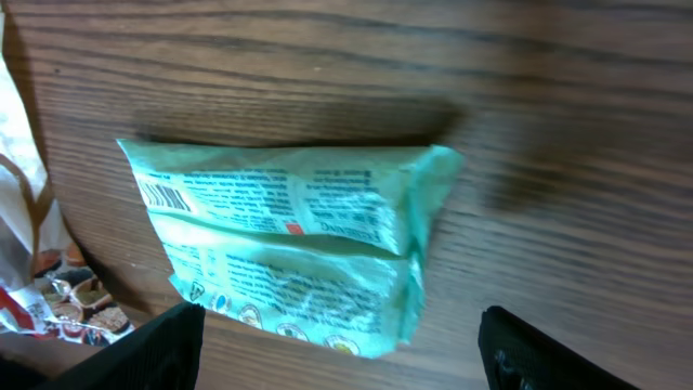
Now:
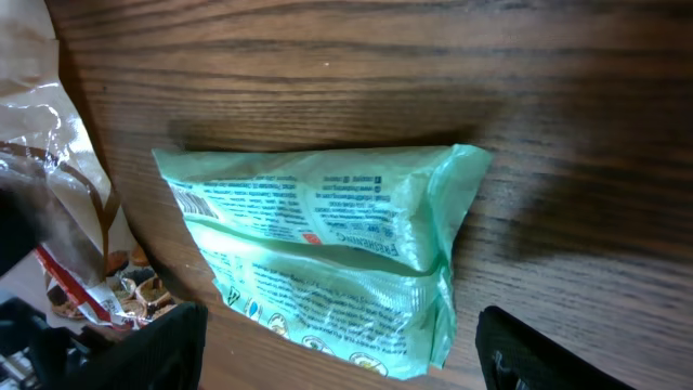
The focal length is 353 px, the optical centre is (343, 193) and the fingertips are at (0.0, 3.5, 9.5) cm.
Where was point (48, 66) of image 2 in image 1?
out of view
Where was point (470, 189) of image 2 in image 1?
[445, 183]
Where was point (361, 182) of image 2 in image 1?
[351, 175]
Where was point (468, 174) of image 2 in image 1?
[444, 171]
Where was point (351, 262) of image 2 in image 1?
[333, 249]
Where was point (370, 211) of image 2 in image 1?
[358, 202]
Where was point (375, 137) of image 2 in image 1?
[356, 137]
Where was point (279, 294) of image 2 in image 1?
[255, 284]
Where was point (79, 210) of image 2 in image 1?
[6, 203]
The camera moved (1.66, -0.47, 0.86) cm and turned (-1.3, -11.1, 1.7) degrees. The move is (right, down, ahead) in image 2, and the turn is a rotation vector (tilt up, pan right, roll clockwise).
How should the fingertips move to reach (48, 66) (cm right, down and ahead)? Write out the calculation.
Same point in image 1: out of view, so can't triangulate
Depth by eye ≈ 15.5 cm
Right of the camera ≈ -13.2 cm
Down from the camera ≈ -5.7 cm
From the fingertips = (right, down, depth) - fingertips = (-13.2, -5.7, 15.5) - (0.0, 3.5, 9.5) = (-13.2, -9.2, 6.0) cm
Between the fingers? no
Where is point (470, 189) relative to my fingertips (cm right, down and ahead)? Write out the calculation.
Same point in image 1: (445, 183)
Lens distortion: small
Without the rotation = (445, 183) rotated by (1.3, 11.1, -1.7) degrees = (524, 169)
Parallax in x = 524 - 470 = 54 px
Pixels from centre = 524 - 343 = 181 px
Depth = (focal length · move right - pixels from centre · move ahead) / parallax = (353 · 1.66 - 181 · 0.86) / 54 = (585.98 - 155.66) / 54 = 430.32 / 54 = 8.0 cm
Right of the camera = (x - centre x) · depth / focal length = (470 - 343) · 8.0 / 353 = 2.9 cm
Down from the camera = (y - centre y) · depth / focal length = (189 - 193) · 8.0 / 353 = -0.1 cm
From the fingertips = (right, down, depth) - fingertips = (2.9, -0.1, 8.0) - (0.0, 3.5, 9.5) = (2.9, -3.6, -1.5) cm
Between the fingers? no
